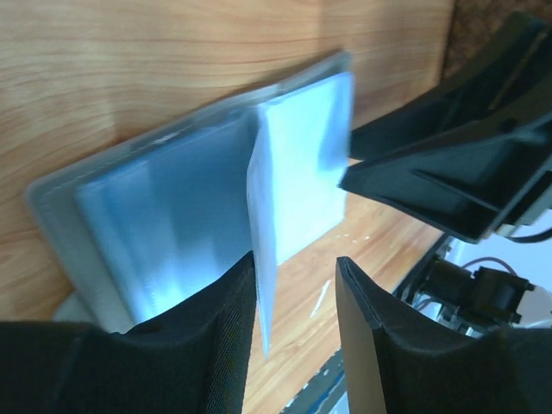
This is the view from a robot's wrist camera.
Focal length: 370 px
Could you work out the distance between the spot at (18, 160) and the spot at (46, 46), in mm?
About 31 mm.
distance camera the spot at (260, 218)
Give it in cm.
Depth: 18.6 cm.
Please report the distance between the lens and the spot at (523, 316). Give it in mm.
Its depth is about 451 mm.
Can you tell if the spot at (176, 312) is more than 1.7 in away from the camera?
Yes.
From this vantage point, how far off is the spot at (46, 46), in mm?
99 mm.
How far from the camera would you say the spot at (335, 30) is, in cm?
I'd say 18.5 cm.
